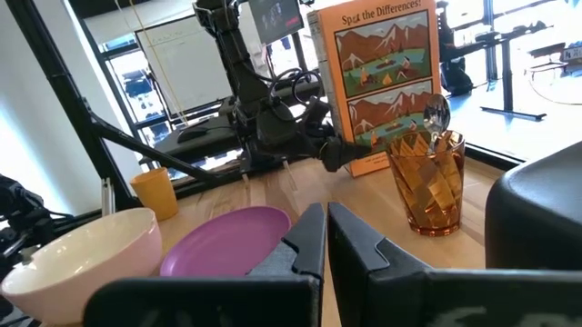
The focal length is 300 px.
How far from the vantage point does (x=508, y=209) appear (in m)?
0.128

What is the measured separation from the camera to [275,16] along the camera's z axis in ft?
3.923

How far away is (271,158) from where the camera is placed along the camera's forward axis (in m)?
0.764

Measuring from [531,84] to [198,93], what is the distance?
3660mm

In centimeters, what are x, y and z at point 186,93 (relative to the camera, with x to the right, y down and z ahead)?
(-120.3, -77.3, 318.7)

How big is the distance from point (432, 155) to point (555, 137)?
263.3 centimetres

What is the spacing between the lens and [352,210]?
0.471 meters

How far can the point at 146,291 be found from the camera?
0.034m

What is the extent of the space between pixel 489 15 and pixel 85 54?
4455mm

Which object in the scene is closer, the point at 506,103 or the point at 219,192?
the point at 219,192

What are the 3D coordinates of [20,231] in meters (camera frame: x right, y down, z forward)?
(-0.673, 0.163, 0.707)

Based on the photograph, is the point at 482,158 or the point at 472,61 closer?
the point at 482,158

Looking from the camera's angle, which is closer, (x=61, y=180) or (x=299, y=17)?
(x=299, y=17)

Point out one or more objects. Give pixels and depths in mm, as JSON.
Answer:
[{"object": "spoon", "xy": [435, 114], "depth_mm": 361}]

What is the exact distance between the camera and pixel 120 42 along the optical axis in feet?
10.554

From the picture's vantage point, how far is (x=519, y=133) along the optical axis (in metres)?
2.447

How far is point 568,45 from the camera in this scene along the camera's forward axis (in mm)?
3274

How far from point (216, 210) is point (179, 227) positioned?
80mm
